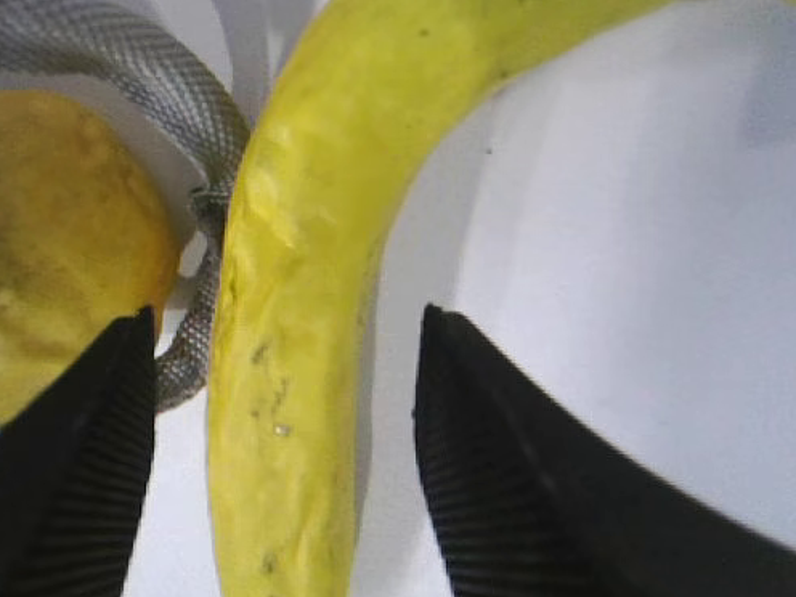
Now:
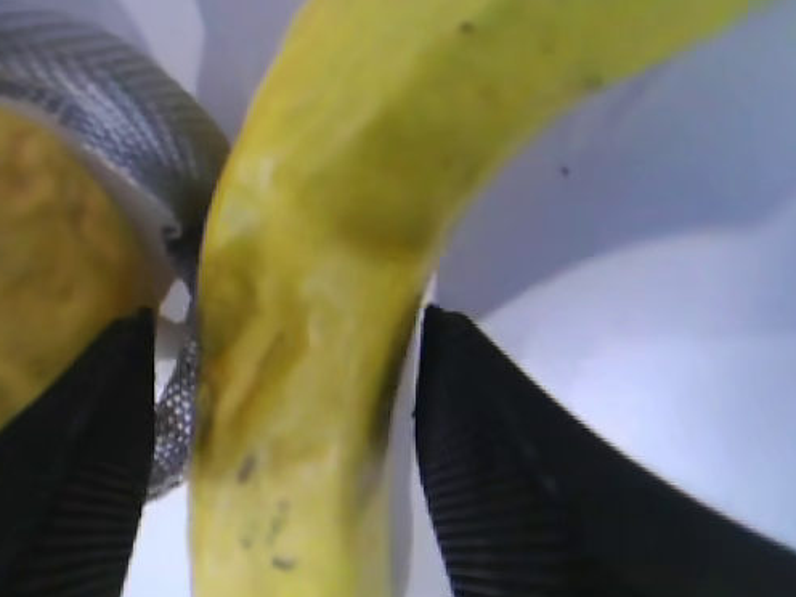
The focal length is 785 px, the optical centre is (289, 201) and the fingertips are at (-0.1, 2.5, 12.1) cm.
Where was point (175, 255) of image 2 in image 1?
[198, 213]
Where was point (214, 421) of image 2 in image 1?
[235, 317]
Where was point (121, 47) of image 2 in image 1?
[178, 44]
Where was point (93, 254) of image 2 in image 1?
[139, 202]
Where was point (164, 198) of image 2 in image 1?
[200, 160]
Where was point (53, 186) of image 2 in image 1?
[108, 154]
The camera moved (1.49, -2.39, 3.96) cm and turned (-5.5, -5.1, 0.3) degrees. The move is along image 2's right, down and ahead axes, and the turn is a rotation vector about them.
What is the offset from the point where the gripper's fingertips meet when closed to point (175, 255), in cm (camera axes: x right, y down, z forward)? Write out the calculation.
Match in image 1: (198, 213)
Lens distortion: small
With the camera's turn undone = (198, 213) rotated by (5.5, 5.1, -0.3) degrees = (268, 138)
Parallax in y = 138 - 255 = -117 px
Pixels from centre = 138 - 201 = -63 px
Depth = (focal length * move down - pixels from centre * move ahead) / parallax = (785 * (-2.39) - (-63) * 3.96) / (-117) = (-1876.15 - (-249.48)) / (-117) = -1626.67 / (-117) = 13.9 cm
Right of the camera = (x - centre x) * depth / focal length = (175 - 289) * 13.9 / 785 = -2.0 cm
Down from the camera = (y - centre y) * depth / focal length = (255 - 201) * 13.9 / 785 = 1.0 cm
From the fingertips = (right, down, depth) - fingertips = (-2.0, 1.0, 13.9) - (-0.1, 2.5, 12.1) = (-1.9, -1.5, 1.8) cm
Is that point where the fingertips would close? no
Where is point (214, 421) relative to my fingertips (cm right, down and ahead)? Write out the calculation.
Match in image 1: (235, 317)
Lens distortion: small
With the camera's turn undone = (235, 317) rotated by (5.5, 5.1, -0.3) degrees = (306, 241)
Parallax in y = 241 - 421 = -180 px
Pixels from centre = 241 - 201 = 40 px
Depth = (focal length * move down - pixels from centre * move ahead) / parallax = (785 * (-2.39) - 40 * 3.96) / (-180) = (-1876.15 - 158.4) / (-180) = -2034.55 / (-180) = 11.3 cm
Right of the camera = (x - centre x) * depth / focal length = (214 - 289) * 11.3 / 785 = -1.1 cm
Down from the camera = (y - centre y) * depth / focal length = (421 - 201) * 11.3 / 785 = 3.2 cm
From the fingertips = (right, down, depth) - fingertips = (-1.1, 3.2, 11.3) - (-0.1, 2.5, 12.1) = (-1.0, 0.7, -0.8) cm
Is that point where the fingertips would close? yes
